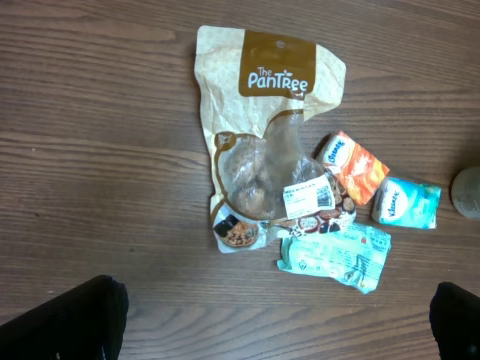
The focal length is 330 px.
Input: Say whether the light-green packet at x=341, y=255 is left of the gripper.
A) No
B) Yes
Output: A
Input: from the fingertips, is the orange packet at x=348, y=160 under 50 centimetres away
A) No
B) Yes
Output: B
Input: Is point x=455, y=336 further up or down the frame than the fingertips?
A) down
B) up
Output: A
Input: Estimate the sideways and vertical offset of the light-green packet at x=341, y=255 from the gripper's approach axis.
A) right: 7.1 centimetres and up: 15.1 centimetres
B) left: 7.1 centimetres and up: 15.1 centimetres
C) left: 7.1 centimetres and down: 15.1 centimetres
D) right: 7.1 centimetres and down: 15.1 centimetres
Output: D
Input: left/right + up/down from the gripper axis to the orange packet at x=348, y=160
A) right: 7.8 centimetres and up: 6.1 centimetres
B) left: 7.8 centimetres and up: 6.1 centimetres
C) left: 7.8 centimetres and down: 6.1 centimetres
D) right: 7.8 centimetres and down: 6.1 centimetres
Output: D
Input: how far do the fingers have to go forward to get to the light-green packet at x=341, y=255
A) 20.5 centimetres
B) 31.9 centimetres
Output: A
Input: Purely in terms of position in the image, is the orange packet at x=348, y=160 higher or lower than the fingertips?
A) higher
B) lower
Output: A
